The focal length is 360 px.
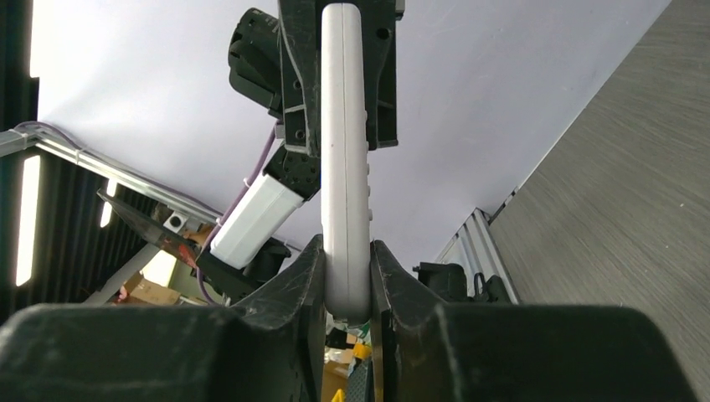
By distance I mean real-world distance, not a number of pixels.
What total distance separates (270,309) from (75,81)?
899 millimetres

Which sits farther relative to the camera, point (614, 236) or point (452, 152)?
point (452, 152)

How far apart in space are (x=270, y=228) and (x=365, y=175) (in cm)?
32.1

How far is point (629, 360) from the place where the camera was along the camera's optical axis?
0.031 m

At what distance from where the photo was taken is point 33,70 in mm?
728

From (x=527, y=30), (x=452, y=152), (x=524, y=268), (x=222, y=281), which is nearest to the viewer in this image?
(x=222, y=281)

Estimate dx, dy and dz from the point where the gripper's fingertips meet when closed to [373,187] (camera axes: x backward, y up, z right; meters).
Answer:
(-0.630, 0.049, 0.039)

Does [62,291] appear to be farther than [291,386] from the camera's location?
Yes

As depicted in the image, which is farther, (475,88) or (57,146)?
(57,146)

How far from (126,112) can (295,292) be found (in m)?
0.839

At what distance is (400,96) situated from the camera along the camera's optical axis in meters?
0.686

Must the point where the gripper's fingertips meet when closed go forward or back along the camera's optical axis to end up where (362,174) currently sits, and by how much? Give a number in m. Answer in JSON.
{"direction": "back", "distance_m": 0.024}

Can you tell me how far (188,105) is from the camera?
2.402ft

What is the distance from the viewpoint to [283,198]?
38.9 centimetres

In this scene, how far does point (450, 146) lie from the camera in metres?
0.722

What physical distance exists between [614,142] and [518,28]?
0.262m

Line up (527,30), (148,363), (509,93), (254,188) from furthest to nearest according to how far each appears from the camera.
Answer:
(509,93)
(527,30)
(254,188)
(148,363)

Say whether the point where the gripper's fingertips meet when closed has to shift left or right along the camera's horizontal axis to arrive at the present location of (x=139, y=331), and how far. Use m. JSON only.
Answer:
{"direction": "left", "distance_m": 0.017}

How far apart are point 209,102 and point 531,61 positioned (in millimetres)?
613

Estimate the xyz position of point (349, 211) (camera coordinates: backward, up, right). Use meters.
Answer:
(-0.121, -0.003, -0.003)

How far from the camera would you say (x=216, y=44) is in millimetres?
670

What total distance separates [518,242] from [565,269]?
121mm

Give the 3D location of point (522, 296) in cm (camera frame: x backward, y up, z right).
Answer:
(-51.8, -13.5, 23.8)

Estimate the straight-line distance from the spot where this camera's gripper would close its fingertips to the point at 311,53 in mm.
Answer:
106

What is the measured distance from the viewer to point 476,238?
708 millimetres

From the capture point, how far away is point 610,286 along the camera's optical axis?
0.391 meters

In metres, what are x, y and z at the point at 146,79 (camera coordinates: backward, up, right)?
(-0.714, 0.245, -0.420)
